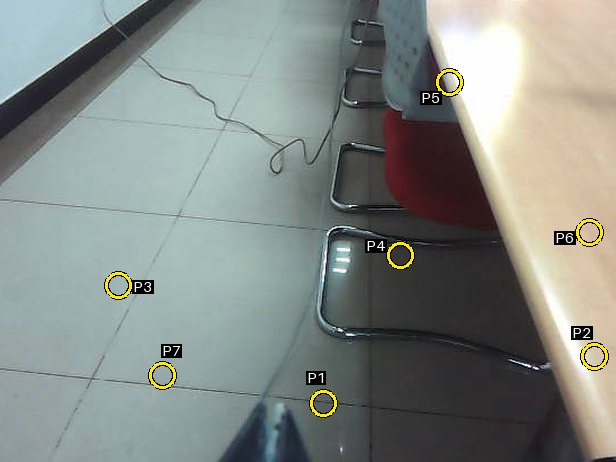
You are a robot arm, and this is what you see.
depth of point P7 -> 116.8 cm.
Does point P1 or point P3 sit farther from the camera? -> Point P3.
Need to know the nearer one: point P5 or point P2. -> Point P2.
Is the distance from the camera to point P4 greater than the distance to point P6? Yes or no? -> Yes.
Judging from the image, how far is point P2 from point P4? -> 124.8 cm.
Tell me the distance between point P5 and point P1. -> 77.2 cm.
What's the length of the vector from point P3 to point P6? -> 125.6 cm.
